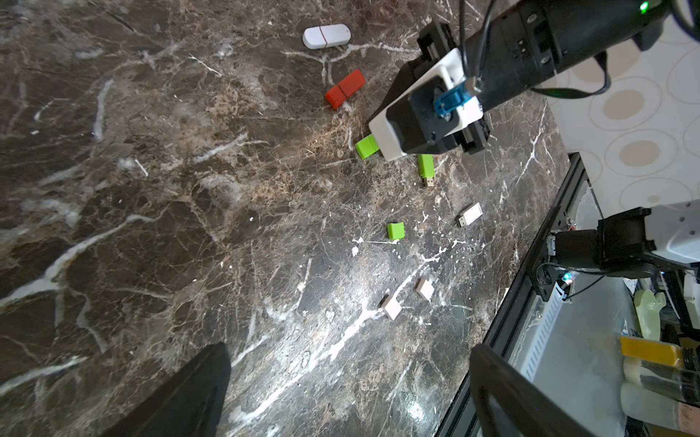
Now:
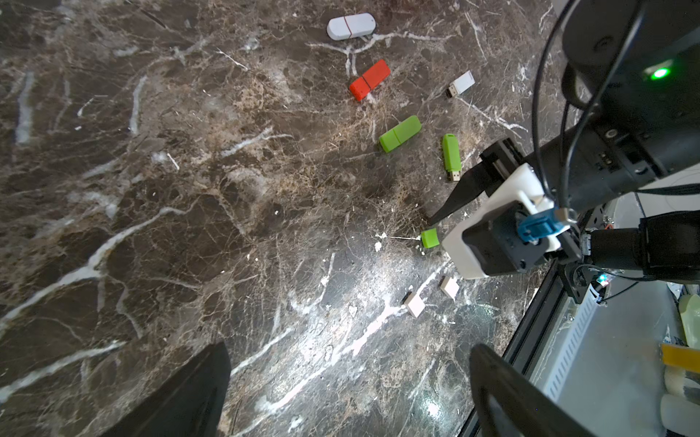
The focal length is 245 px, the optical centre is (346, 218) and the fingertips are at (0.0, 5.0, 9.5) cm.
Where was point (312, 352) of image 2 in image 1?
[288, 359]
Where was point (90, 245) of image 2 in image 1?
[48, 256]
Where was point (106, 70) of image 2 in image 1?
[67, 72]
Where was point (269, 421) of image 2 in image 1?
[244, 431]
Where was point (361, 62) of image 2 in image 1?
[337, 70]
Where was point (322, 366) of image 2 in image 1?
[299, 372]
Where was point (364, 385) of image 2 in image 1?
[342, 390]
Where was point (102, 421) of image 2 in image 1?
out of view
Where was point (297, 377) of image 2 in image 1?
[273, 385]
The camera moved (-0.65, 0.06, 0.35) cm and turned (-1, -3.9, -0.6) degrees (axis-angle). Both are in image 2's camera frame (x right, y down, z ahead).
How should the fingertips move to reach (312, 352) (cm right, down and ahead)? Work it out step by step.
Same point in image 1: (288, 359)
Lens distortion: small
Without the rotation = (288, 359) rotated by (1, 3.9, 0.6) degrees = (304, 351)
Shift in x = 304 - 312 = -8 px, too small to triangulate
Estimated depth: about 20.9 cm
Right of the camera: about -2.9 cm
Down from the camera: about 10.7 cm
Offset = (right, down, depth) - fingertips = (-2.9, 10.7, 20.9) - (0.0, 5.0, 9.5) = (-2.9, 5.7, 11.4) cm
Between the fingers? no
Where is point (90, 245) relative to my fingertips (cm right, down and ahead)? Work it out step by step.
Same point in image 1: (48, 256)
Lens distortion: small
Without the rotation = (48, 256) rotated by (1, 3.9, 0.6) degrees = (87, 246)
Shift in x = 87 - 90 = -3 px, too small to triangulate
Estimated depth: about 15.4 cm
Right of the camera = (x - centre x) * depth / focal length = (90 - 346) * 15.4 / 245 = -16.1 cm
Down from the camera = (y - centre y) * depth / focal length = (245 - 218) * 15.4 / 245 = 1.7 cm
Offset = (right, down, depth) - fingertips = (-16.1, 1.7, 15.4) - (0.0, 5.0, 9.5) = (-16.1, -3.3, 5.9) cm
Between the fingers? no
